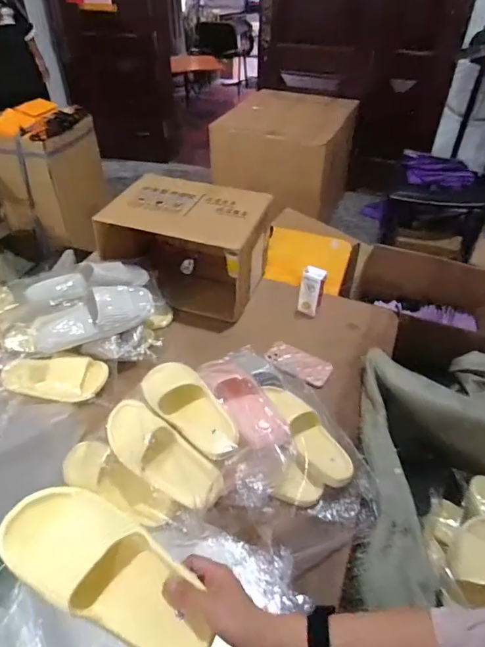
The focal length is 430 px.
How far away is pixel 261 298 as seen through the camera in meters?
1.138

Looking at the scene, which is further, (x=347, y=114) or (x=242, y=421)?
(x=347, y=114)

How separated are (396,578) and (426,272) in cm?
108.6

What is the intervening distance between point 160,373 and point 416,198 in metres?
1.716

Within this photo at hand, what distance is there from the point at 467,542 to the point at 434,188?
167.3 centimetres

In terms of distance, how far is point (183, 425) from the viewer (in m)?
0.748

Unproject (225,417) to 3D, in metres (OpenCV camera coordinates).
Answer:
(-0.030, 0.163, 0.749)

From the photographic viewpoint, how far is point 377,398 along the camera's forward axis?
0.898 metres

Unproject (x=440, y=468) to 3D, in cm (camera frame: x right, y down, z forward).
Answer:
(41.4, 30.2, 90.0)

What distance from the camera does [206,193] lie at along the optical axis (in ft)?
3.687

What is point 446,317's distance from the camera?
1.452 meters

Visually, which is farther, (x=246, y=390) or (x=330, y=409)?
(x=330, y=409)

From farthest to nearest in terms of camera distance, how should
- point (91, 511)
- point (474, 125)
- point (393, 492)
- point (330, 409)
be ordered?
point (474, 125)
point (330, 409)
point (393, 492)
point (91, 511)

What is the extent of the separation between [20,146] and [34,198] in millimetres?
241

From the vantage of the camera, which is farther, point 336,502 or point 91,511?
point 336,502

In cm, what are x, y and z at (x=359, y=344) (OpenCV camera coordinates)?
(29.1, 5.3, 106.8)

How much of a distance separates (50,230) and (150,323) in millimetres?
1275

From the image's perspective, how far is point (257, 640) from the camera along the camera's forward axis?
431mm

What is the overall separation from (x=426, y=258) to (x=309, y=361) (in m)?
0.742

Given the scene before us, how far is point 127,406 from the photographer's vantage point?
79.9 centimetres

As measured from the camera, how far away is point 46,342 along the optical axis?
2.953 feet

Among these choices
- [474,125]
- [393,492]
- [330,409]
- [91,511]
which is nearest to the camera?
[91,511]

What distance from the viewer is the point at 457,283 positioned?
57.41 inches
